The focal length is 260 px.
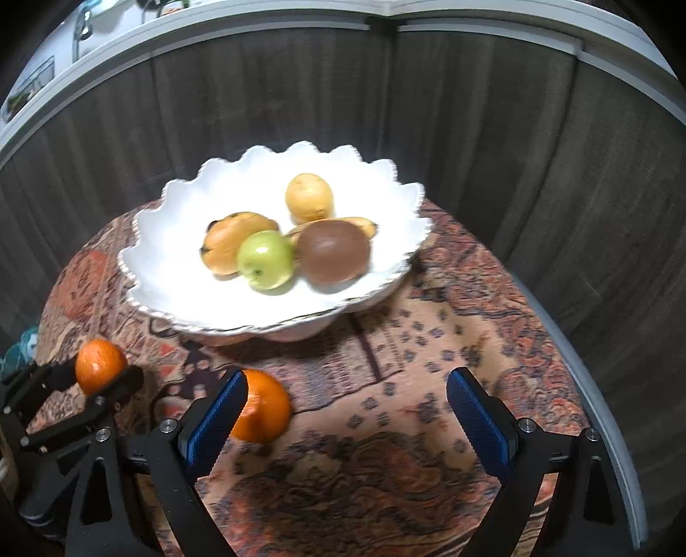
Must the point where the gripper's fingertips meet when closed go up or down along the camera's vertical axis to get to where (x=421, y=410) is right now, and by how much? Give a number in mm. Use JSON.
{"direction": "down", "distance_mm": 43}

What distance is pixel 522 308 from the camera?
20.3 cm

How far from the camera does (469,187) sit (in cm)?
34.2

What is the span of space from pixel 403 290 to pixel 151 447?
217 millimetres

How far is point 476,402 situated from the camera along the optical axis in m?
0.08

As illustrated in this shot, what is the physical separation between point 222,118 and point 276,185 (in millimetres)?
233

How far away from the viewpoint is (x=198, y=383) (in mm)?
172

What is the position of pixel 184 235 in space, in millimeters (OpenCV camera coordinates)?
(-181, -66, 248)

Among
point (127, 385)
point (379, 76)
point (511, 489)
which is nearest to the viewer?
point (511, 489)

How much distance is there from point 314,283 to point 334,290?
0.02 m

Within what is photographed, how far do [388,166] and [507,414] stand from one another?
0.868 ft

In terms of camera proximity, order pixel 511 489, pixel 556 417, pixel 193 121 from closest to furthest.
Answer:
pixel 511 489 → pixel 556 417 → pixel 193 121

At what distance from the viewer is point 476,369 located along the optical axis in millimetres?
175

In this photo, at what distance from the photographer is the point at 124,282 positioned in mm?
230

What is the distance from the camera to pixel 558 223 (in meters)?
0.23

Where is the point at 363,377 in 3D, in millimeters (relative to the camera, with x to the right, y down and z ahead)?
(12, 59, 182)

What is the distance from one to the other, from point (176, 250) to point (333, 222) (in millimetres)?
172

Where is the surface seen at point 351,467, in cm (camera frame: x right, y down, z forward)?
(0.3, 10.8, 14.0)

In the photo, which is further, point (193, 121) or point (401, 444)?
point (193, 121)

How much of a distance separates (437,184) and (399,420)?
0.39 meters

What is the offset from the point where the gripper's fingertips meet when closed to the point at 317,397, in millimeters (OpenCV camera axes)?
(-22, 35, 43)

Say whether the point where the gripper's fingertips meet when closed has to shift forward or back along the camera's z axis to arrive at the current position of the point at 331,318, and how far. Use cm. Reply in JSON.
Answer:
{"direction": "forward", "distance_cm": 2.0}

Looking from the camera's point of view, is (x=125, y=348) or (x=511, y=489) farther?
(x=125, y=348)

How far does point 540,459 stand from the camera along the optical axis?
0.05 meters

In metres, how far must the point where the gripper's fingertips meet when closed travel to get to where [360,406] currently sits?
0.06

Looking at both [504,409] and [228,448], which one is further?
[228,448]

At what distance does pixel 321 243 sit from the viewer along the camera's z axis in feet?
0.65
